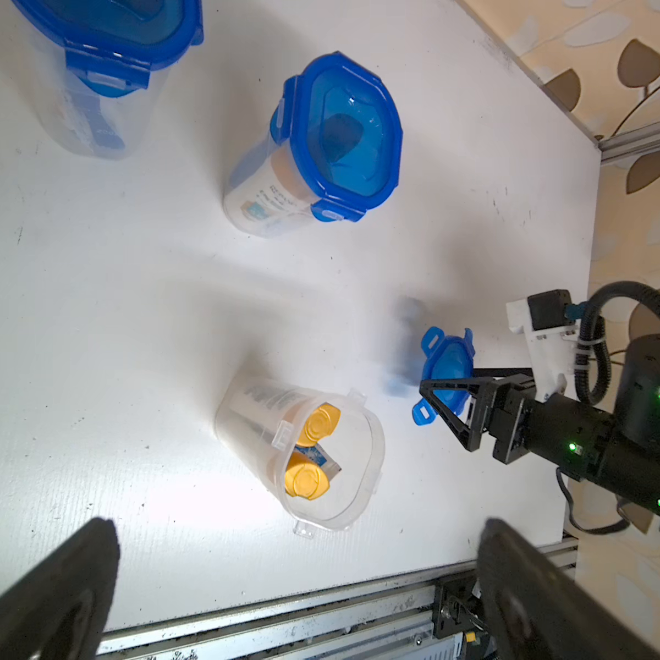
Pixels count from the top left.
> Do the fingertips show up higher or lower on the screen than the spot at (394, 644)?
Higher
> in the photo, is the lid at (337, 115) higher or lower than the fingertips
Higher
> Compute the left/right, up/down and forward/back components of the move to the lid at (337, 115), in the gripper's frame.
2.5 centimetres to the right, 9.6 centimetres up, 19.4 centimetres forward
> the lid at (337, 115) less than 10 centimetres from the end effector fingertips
No
